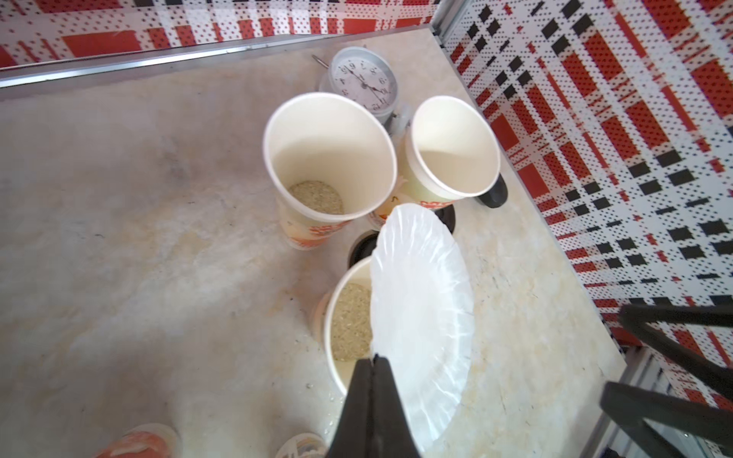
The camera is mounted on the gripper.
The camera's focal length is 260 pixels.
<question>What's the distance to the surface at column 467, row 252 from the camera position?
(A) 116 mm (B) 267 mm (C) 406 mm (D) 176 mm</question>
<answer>C</answer>
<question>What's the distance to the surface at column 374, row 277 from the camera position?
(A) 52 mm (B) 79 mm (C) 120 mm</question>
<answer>C</answer>
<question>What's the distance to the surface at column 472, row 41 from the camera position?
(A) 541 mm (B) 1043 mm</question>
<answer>A</answer>
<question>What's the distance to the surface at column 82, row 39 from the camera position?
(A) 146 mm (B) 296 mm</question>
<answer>B</answer>
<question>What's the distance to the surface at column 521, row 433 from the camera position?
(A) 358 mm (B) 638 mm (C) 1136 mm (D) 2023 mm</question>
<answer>A</answer>
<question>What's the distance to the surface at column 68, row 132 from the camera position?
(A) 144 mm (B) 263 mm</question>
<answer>B</answer>
